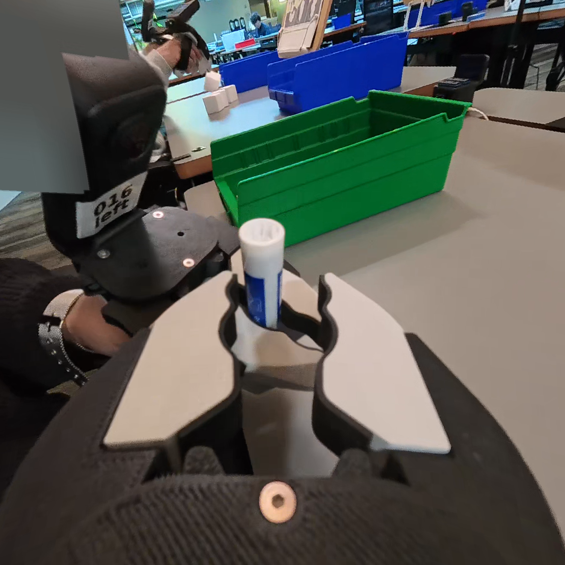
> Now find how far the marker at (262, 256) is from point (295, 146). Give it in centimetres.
Roughly 44.7 cm
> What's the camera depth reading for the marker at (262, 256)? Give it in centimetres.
Roughly 12.2 cm
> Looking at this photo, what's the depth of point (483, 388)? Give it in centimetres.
Roughly 20.6 cm
